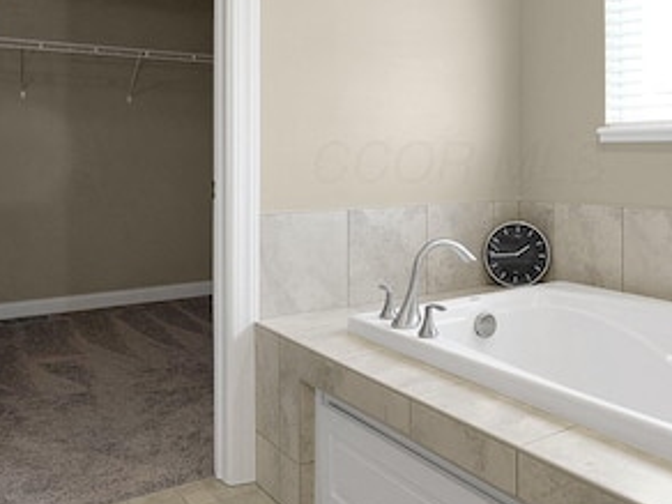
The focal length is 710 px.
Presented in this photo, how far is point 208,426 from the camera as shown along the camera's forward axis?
9.84 ft

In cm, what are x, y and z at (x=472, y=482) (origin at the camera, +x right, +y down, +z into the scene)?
(30, 49, 156)

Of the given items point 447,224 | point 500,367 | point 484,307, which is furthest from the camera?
point 447,224

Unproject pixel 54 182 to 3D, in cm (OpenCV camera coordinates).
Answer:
(-178, -48, 497)

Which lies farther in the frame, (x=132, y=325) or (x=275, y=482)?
(x=132, y=325)

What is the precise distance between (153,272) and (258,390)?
3143 millimetres

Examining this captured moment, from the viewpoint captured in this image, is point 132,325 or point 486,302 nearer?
point 486,302

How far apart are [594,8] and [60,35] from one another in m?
3.62

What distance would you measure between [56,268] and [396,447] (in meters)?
3.79

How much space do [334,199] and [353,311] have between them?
400 mm

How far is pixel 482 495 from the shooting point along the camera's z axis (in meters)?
1.54

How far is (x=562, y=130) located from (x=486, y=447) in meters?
1.72

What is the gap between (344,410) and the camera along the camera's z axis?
2060 millimetres

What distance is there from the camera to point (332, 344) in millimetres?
2123

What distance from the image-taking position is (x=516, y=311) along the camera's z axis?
7.91 ft

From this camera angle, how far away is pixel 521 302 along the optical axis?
2.43 metres

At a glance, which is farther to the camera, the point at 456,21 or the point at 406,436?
the point at 456,21

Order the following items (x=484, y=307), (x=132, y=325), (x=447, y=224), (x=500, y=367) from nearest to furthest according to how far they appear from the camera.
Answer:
1. (x=500, y=367)
2. (x=484, y=307)
3. (x=447, y=224)
4. (x=132, y=325)

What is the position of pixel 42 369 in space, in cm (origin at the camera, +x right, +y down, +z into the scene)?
(-138, 54, 386)

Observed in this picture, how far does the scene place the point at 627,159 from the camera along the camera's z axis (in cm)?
246

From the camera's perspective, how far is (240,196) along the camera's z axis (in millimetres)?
2366

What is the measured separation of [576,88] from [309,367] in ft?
4.92

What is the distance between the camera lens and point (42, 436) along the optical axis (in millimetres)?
2996
